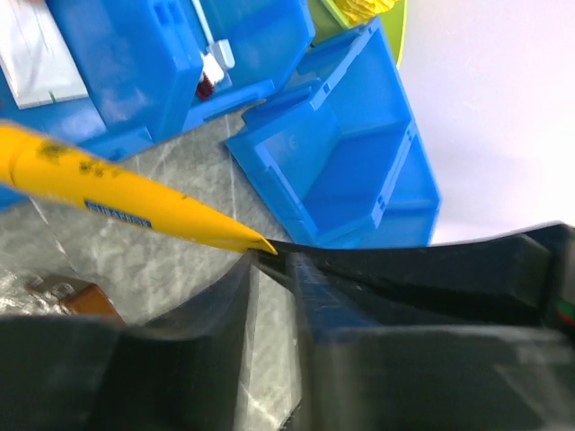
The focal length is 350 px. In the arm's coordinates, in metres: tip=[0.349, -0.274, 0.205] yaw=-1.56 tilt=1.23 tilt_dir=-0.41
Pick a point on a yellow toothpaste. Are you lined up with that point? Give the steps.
Yellow toothpaste: pixel (48, 170)
Where the gripper would land if it went straight down: (94, 263)
Gap right in the image ≈ -0.066 m
Gap up in the image ≈ 0.039 m
Image right, in the arm's axes = (cos(yaw), sin(yaw)) = (cos(-1.56), sin(-1.56)) = (0.011, -1.000)
Image up, in the arm's axes = (-sin(yaw), cos(yaw)) = (1.000, 0.011)
Move = gap right × image right + gap up × image up = -0.066 × (0.011, -1.000) + 0.039 × (1.000, 0.011) = (0.038, 0.066) m
Goal = tip + move = (0.349, -0.274) + (0.038, 0.066) = (0.387, -0.208) m
Distance to move = √(0.038² + 0.066²) = 0.076 m
Lined up (within 0.02 m)? 0.076 ≥ 0.02, so no
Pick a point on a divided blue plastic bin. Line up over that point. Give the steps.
Divided blue plastic bin: pixel (330, 152)
Where the gripper would land if it went straight down: (94, 263)
Gap right in the image ≈ 0.309 m
Gap up in the image ≈ 0.173 m
Image right, in the arm's axes = (cos(yaw), sin(yaw)) = (cos(-1.56), sin(-1.56)) = (0.011, -1.000)
Image up, in the arm's axes = (-sin(yaw), cos(yaw)) = (1.000, 0.011)
Move = gap right × image right + gap up × image up = 0.309 × (0.011, -1.000) + 0.173 × (1.000, 0.011) = (0.176, -0.307) m
Goal = tip + move = (0.349, -0.274) + (0.176, -0.307) = (0.525, -0.581) m
Distance to move = √(0.176² + (-0.307)²) = 0.354 m
Lined up already (within 0.02 m)? 0.354 ≥ 0.02, so no
